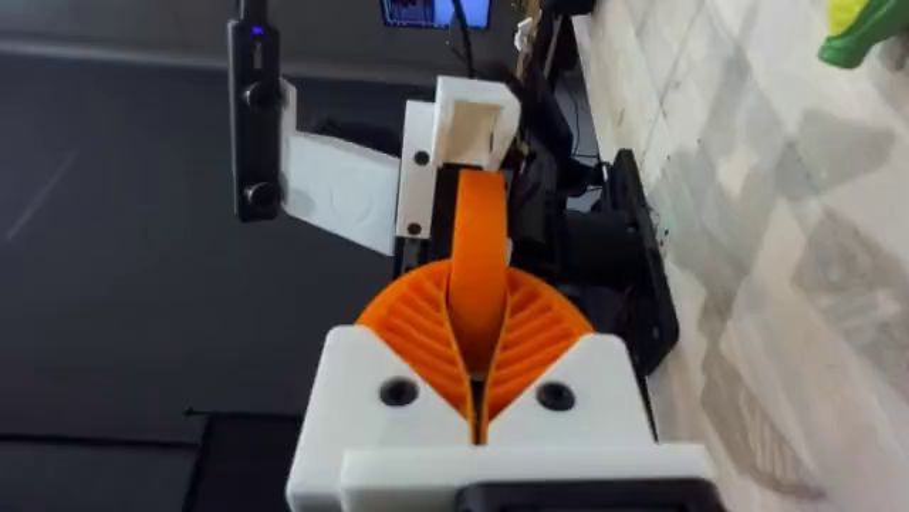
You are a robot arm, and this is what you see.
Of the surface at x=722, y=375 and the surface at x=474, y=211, the surface at x=722, y=375 is lower.
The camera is 16.8 cm above the table.
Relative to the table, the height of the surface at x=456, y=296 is 16.3 cm.
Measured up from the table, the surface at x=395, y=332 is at 17.8 cm.
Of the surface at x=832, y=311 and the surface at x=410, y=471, the surface at x=832, y=311 is lower.
